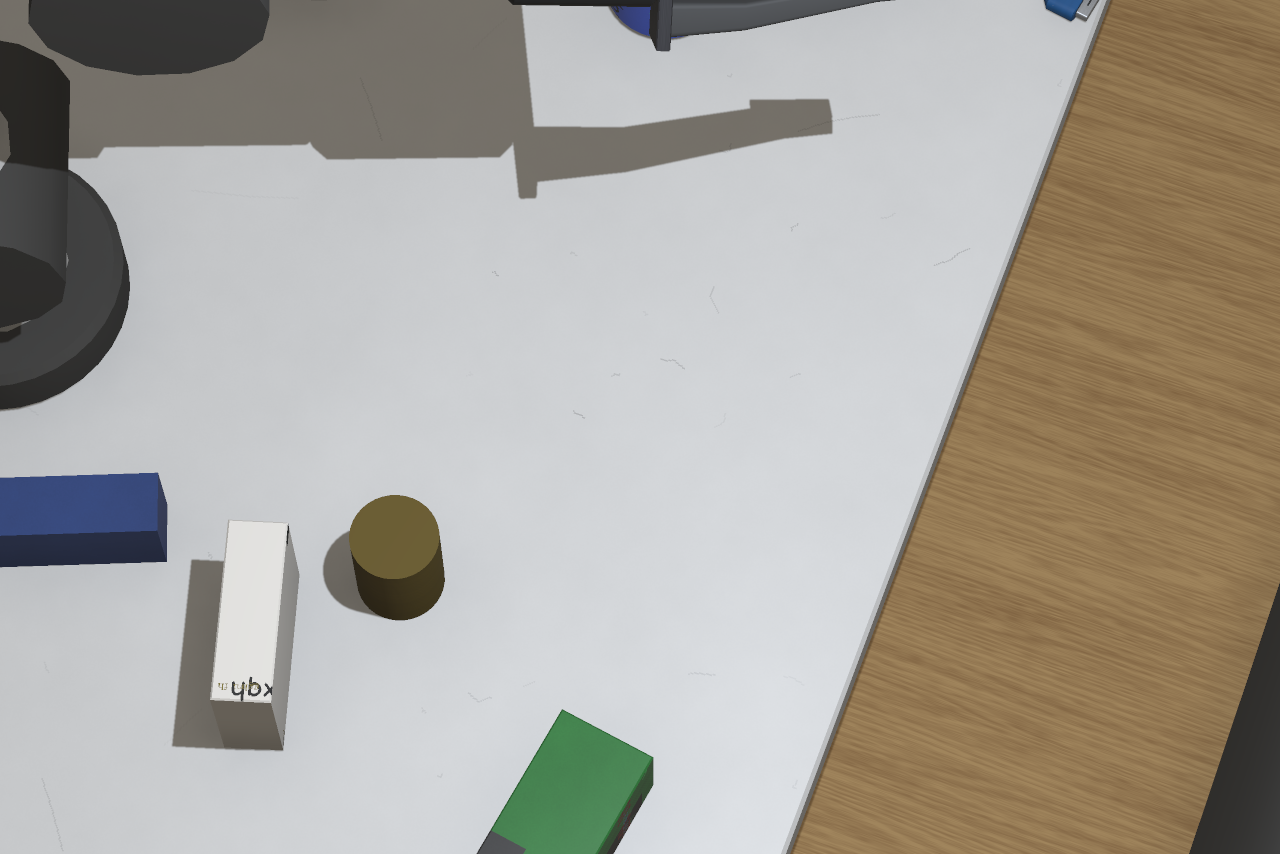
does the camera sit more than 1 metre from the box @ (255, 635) Yes
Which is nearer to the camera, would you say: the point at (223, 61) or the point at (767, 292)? The point at (223, 61), by the look of it.
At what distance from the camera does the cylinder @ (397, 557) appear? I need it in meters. Close to 1.8 metres.
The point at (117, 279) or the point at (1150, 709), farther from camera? The point at (1150, 709) is more distant.
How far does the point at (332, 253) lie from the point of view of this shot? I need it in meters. Approximately 1.9 metres.
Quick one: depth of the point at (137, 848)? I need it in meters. Approximately 1.8 metres.
